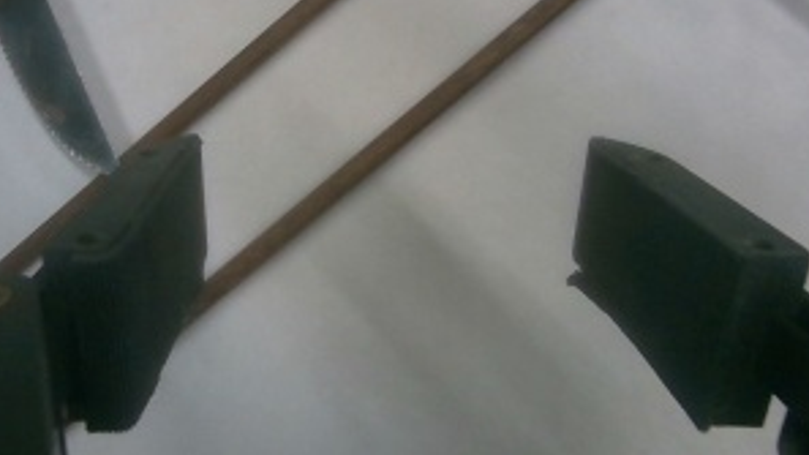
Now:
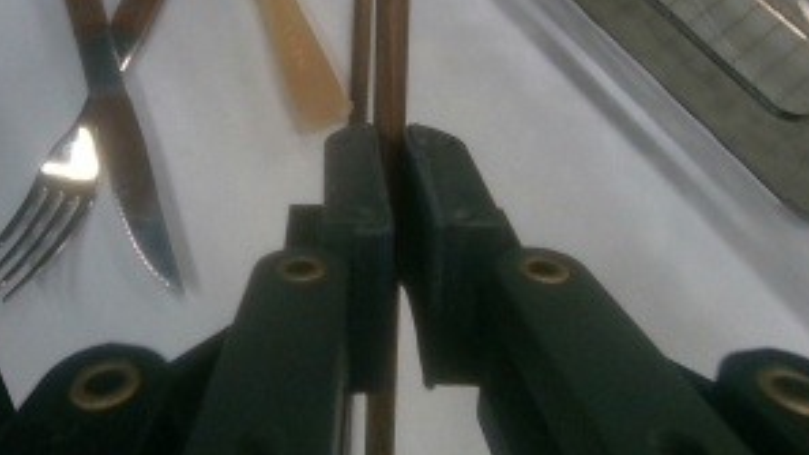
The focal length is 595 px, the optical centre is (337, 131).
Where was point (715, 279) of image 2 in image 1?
[803, 74]
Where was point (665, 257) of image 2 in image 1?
[739, 56]
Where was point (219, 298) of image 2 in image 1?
hidden
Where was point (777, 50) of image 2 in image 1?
out of view
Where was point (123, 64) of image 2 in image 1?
out of view
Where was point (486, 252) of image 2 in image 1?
on the gripper
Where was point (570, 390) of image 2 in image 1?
on the gripper
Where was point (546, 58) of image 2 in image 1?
out of view
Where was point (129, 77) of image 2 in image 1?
out of view
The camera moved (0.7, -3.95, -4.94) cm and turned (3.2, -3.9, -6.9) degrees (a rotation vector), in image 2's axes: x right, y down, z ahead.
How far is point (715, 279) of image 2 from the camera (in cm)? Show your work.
Same point in image 1: (803, 74)
Lens distortion: small
With the camera's turn undone = (803, 74) rotated by (-3.2, 3.9, 6.9) degrees = (873, 167)
Disparity in x = 873 − 715 = 158 px
Pixels from centre = 873 − 337 = 536 px
Depth = (focal length × move right − pixels from centre × move ahead) ÷ disparity = (595 × 0.7 − 536 × (-4.94)) ÷ 158 = (416.5 − (-2647.84)) ÷ 158 = 3064.34 ÷ 158 = 19.4 cm
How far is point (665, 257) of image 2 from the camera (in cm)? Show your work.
Same point in image 1: (739, 56)
Lens distortion: small
With the camera's turn undone = (739, 56) rotated by (-3.2, 3.9, 6.9) degrees = (804, 140)
Disparity in x = 804 − 665 = 139 px
Pixels from centre = 804 − 337 = 467 px
Depth = (focal length × move right − pixels from centre × move ahead) ÷ disparity = (595 × 0.7 − 467 × (-4.94)) ÷ 139 = (416.5 − (-2306.98)) ÷ 139 = 2723.48 ÷ 139 = 19.6 cm
